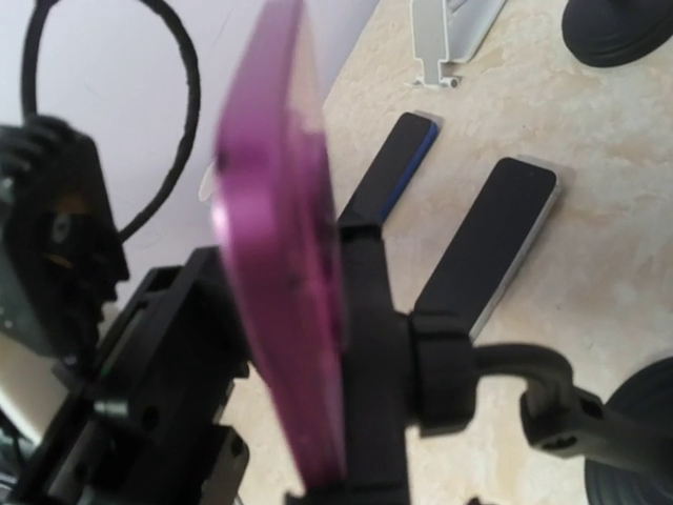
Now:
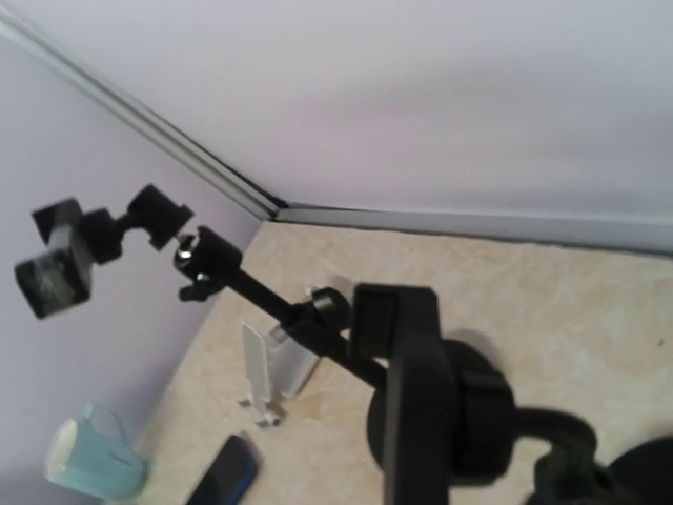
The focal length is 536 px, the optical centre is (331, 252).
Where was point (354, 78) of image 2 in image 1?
out of view
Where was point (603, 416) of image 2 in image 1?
out of view
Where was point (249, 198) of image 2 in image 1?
out of view
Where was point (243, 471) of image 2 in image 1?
[424, 131]
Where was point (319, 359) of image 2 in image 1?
[490, 26]
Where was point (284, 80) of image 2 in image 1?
out of view
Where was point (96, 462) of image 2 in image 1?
hidden
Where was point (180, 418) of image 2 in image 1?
[333, 139]
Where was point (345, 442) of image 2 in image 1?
[536, 66]
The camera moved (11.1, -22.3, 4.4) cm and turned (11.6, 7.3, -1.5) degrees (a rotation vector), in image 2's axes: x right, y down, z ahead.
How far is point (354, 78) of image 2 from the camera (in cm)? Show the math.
In image 1: out of view, so can't triangulate
Depth by eye ≈ 38.6 cm
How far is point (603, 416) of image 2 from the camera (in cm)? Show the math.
In image 1: out of view, so can't triangulate
Depth by eye ≈ 28.8 cm
